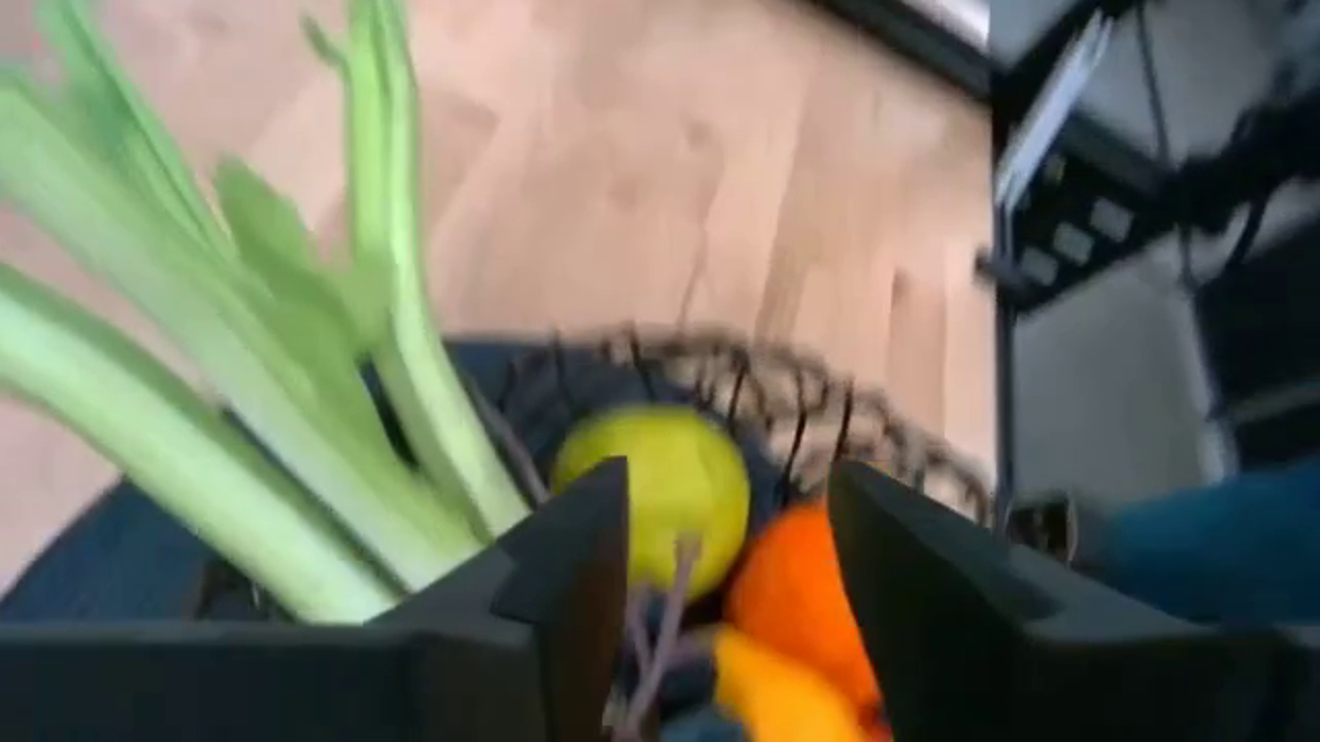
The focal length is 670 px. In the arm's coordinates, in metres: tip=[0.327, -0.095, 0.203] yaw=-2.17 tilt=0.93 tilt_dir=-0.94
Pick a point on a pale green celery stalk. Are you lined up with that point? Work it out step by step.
Pale green celery stalk: at (75, 367)
Going straight down, the gripper lands at: (486, 644)
Gap right in the image: about -0.110 m
Gap up in the image: about 0.026 m
Image right, in the arm's axes = (cos(yaw), sin(yaw)) = (cos(-2.17), sin(-2.17)) = (-0.564, -0.826)
Image up, in the arm's axes = (-sin(yaw), cos(yaw)) = (0.826, -0.564)
Move = gap right * image right + gap up * image up = -0.110 * (-0.564, -0.826) + 0.026 * (0.826, -0.564) = (0.084, 0.076) m
New position = tip + move = (0.327, -0.095) + (0.084, 0.076) = (0.411, -0.019) m
Length of the move = sqrt(0.084^2 + 0.076^2) = 0.113 m
Lined up (within 0.02 m)? 0.113 >= 0.02, so no
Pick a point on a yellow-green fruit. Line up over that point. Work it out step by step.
Yellow-green fruit: at (689, 491)
Going straight down, the gripper lands at: (486, 644)
Gap right in the image: about 0.043 m
Gap up in the image: about 0.039 m
Image right, in the arm's axes = (cos(yaw), sin(yaw)) = (cos(-2.17), sin(-2.17)) = (-0.564, -0.826)
Image up, in the arm's axes = (-sin(yaw), cos(yaw)) = (0.826, -0.564)
Move = gap right * image right + gap up * image up = 0.043 * (-0.564, -0.826) + 0.039 * (0.826, -0.564) = (0.008, -0.058) m
New position = tip + move = (0.327, -0.095) + (0.008, -0.058) = (0.335, -0.153) m
Length of the move = sqrt(0.008^2 + (-0.058)^2) = 0.059 m
Lined up already (within 0.02 m)? 0.059 >= 0.02, so no
